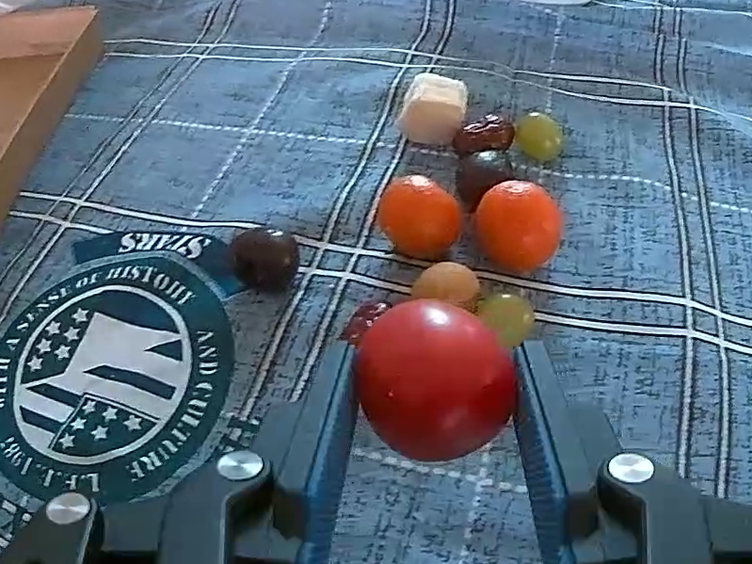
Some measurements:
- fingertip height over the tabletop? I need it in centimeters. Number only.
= 6.7
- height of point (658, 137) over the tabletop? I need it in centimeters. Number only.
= 0.0
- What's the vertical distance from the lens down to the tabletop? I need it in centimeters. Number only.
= 18.6
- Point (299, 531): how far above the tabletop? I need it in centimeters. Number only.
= 10.8
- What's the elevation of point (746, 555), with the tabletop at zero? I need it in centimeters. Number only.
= 11.0
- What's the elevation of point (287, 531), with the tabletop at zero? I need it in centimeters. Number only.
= 10.8
